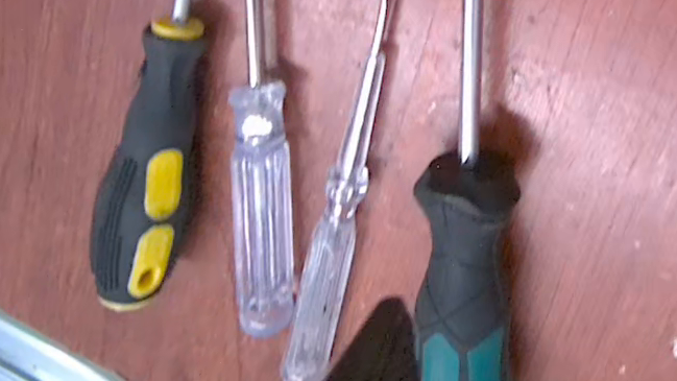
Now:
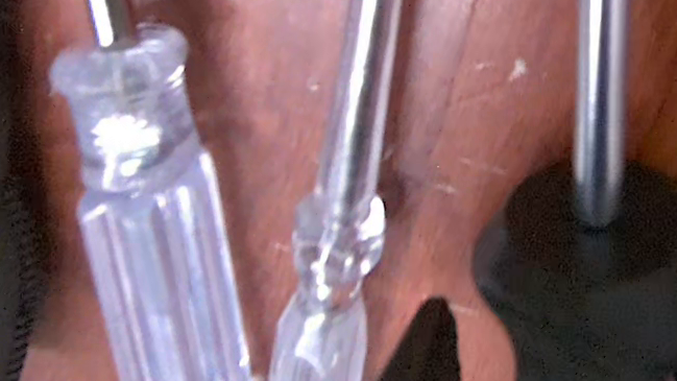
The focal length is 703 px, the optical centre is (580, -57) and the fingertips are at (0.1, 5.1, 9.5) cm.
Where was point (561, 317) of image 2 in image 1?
[455, 198]
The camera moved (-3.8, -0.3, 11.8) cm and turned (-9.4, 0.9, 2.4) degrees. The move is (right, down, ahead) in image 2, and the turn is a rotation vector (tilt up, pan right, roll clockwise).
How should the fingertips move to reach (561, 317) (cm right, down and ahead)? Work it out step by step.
In image 1: (455, 198)
Lens distortion: small
Corrected for the turn = (455, 198) rotated by (9.4, -0.9, -2.4) degrees = (457, 79)
Shift in y = 79 - 317 = -238 px
Pixels from centre = 79 - (-57) = 136 px
Depth = (focal length × move down - pixels from centre × move ahead) / shift = (703 × (-0.3) - 136 × 11.8) / (-238) = (-210.9 - 1604.8) / (-238) = -1815.7 / (-238) = 7.6 cm
Right of the camera ≈ -0.2 cm
Down from the camera ≈ 3.8 cm
From the fingertips = (right, down, depth) - fingertips = (-0.2, 3.8, 7.6) - (0.1, 5.1, 9.5) = (-0.3, -1.3, -1.9) cm
If I closed now, would that point be between the fingertips? no
